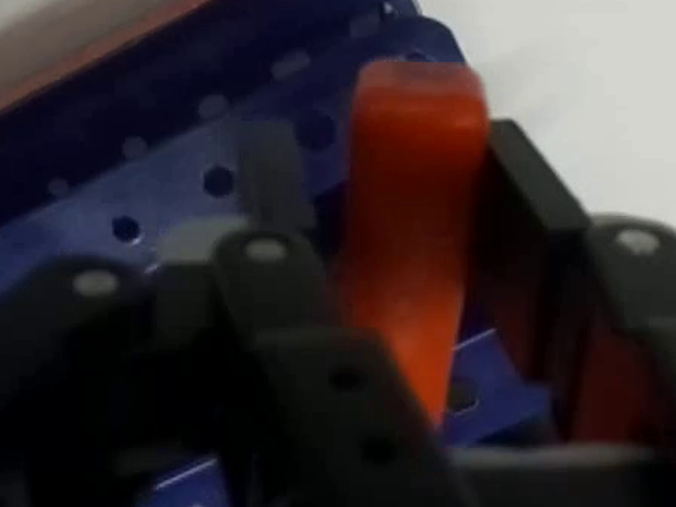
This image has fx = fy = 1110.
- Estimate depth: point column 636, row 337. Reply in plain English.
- Estimated at 4.3 in.
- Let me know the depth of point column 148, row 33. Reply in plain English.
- About 8.2 in from the camera.
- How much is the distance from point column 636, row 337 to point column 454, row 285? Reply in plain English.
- The distance is about 2.1 in.
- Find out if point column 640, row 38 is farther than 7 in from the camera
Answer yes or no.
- yes
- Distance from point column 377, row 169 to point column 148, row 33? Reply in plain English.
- My estimate is 2.9 in.
